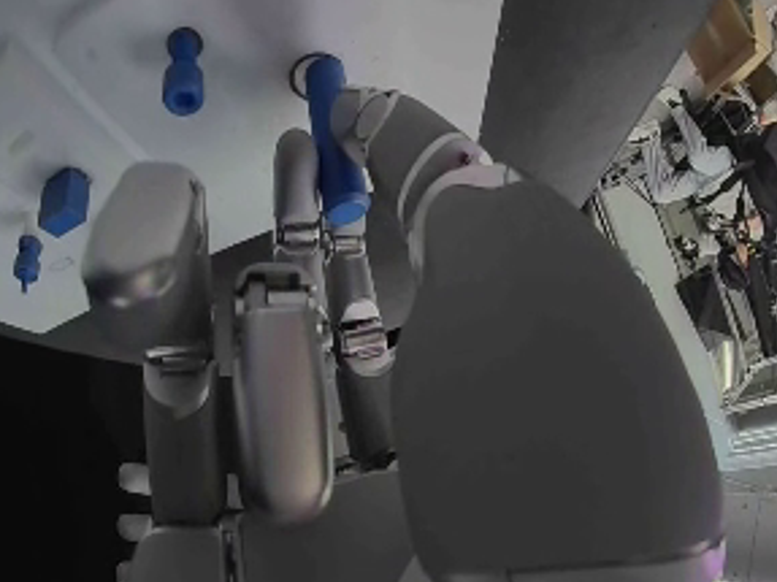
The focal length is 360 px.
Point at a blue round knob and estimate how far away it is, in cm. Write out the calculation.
Pixel: (185, 85)
Edges: (182, 28), (182, 115)
Size in pixels = 115 − 28 = 87 px
True size ≈ 2.4 cm
Distance = focal length × true size ÷ size in pixels = 360 × 2.4 ÷ 87 = 9.9 cm
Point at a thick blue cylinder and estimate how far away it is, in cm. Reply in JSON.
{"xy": [320, 90], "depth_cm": 12.4}
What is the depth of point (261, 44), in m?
0.113
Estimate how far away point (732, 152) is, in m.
1.879
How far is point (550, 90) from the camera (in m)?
0.219
